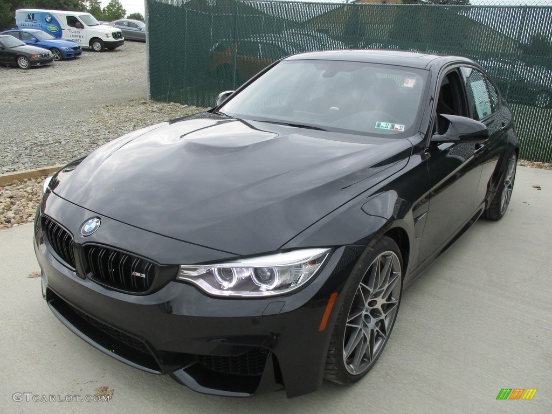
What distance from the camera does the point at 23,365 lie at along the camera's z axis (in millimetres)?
2488

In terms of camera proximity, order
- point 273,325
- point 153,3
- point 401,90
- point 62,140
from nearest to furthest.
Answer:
point 273,325
point 401,90
point 62,140
point 153,3

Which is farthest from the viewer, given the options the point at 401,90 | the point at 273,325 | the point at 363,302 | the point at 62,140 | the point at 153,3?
the point at 153,3

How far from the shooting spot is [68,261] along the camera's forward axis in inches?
89.0

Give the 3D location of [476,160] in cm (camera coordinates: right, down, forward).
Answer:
(152, -35, 362)

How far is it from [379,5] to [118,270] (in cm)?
812

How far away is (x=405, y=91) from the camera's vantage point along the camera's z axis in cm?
322

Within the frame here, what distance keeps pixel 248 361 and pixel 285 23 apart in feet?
29.8

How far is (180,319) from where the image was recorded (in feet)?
6.17

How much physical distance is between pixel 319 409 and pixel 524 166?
22.5 feet

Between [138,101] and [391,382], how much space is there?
11.6 metres

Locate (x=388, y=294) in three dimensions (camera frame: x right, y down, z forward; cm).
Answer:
(61, 47, 259)

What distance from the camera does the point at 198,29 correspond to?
11.0 metres

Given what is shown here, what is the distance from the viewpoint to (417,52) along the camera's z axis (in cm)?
381

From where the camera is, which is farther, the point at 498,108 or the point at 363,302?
the point at 498,108

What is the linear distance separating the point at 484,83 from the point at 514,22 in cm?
419

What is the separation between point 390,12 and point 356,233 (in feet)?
25.2

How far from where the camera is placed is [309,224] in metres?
2.05

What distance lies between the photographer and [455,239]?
3691 millimetres

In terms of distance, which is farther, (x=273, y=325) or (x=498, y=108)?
(x=498, y=108)

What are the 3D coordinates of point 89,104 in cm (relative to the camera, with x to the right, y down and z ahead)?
(-466, -255, 1198)

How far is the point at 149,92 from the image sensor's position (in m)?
12.5

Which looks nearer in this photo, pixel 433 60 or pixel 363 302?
pixel 363 302
